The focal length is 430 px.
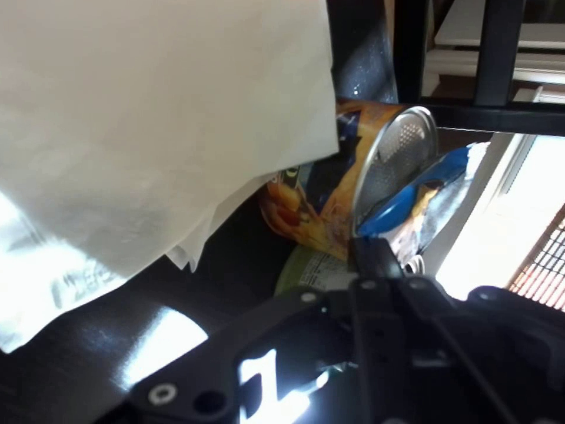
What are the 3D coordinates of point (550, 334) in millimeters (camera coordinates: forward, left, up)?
(103, -65, -30)

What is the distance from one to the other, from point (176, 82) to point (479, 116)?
586mm

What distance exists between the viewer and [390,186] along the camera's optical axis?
20.9 centimetres

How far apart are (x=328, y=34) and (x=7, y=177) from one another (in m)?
0.135

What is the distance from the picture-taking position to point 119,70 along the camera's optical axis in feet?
0.479

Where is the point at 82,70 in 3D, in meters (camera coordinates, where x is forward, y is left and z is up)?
(0.138, 0.063, 0.044)

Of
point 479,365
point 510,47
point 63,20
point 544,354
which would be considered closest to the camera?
point 479,365

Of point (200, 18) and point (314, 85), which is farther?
point (314, 85)

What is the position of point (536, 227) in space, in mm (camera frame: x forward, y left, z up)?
(1411, -841, -50)

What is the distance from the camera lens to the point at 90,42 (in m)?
0.138

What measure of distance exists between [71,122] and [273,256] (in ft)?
0.458

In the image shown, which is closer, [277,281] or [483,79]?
[277,281]

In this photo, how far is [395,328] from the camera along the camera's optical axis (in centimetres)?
9.8

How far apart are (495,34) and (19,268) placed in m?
0.629

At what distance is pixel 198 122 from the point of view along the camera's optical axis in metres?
0.172

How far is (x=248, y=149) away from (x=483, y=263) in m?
1.408

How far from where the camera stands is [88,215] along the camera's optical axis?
151 mm

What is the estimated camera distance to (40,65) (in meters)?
0.129

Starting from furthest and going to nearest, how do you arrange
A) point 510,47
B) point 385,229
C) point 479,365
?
1. point 510,47
2. point 385,229
3. point 479,365

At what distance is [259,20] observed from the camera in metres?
0.174

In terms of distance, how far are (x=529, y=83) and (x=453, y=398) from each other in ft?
5.910

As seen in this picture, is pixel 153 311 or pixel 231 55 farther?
pixel 153 311

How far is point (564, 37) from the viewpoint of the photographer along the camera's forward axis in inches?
60.65
